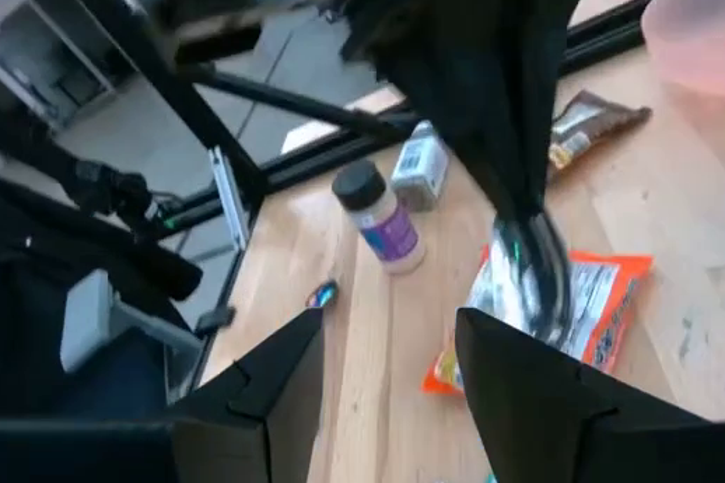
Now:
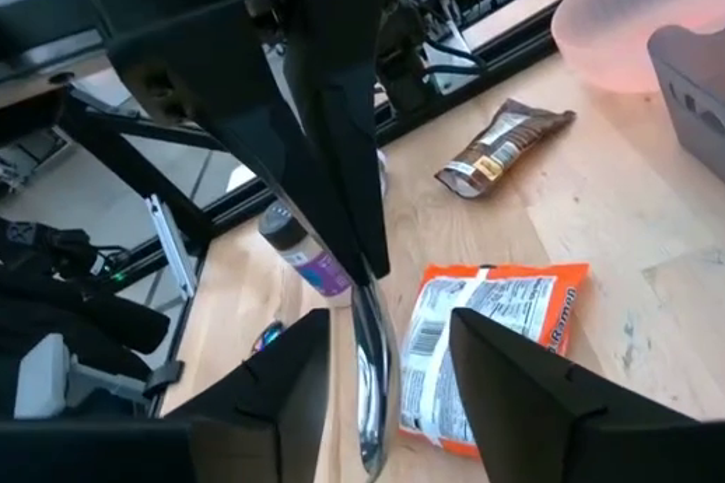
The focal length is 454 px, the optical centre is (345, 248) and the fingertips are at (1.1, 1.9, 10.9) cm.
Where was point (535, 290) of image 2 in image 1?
[598, 276]
